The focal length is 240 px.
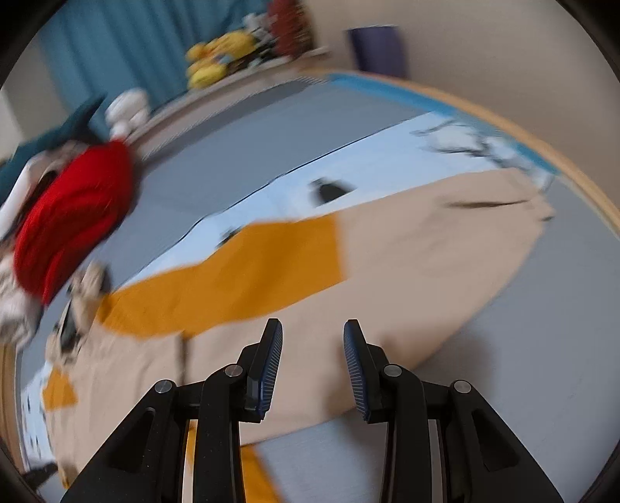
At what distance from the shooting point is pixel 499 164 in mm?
293

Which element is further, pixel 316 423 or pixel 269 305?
pixel 269 305

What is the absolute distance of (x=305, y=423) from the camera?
0.576 ft

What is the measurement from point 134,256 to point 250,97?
0.875m

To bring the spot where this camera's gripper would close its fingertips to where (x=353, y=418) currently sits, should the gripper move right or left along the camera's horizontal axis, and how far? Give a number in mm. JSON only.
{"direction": "right", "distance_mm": 37}

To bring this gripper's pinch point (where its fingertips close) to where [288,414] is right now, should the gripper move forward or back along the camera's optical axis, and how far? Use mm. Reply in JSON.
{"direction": "forward", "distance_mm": 50}

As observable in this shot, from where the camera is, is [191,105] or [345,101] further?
[191,105]

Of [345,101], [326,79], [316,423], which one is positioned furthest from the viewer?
[326,79]

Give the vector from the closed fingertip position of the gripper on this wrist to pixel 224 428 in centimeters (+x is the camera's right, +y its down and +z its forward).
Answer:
(-2.5, 0.9, -7.8)

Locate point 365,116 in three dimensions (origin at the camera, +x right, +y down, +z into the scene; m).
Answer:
(0.129, -0.339, 0.472)

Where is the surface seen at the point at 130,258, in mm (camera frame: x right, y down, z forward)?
(-385, -9, 404)

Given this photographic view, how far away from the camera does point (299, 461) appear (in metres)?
0.161

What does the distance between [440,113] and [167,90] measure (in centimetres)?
163.2

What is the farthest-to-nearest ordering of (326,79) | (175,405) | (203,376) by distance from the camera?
(326,79) > (203,376) > (175,405)

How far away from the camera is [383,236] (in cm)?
26.5

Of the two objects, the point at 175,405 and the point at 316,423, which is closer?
the point at 175,405

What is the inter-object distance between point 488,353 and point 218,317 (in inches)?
11.29

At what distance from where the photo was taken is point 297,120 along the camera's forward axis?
546mm

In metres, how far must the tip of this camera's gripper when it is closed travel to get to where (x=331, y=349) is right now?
0.089

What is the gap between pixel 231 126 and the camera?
669mm

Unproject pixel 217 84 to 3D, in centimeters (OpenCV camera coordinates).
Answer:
(-40.1, -76.5, 75.6)

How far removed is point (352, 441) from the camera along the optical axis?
164mm

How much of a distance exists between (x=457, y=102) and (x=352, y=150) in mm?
312

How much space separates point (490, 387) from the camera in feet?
0.498

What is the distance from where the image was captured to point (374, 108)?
492 millimetres

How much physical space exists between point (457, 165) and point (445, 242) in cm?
17.6

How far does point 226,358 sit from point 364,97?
69.8cm
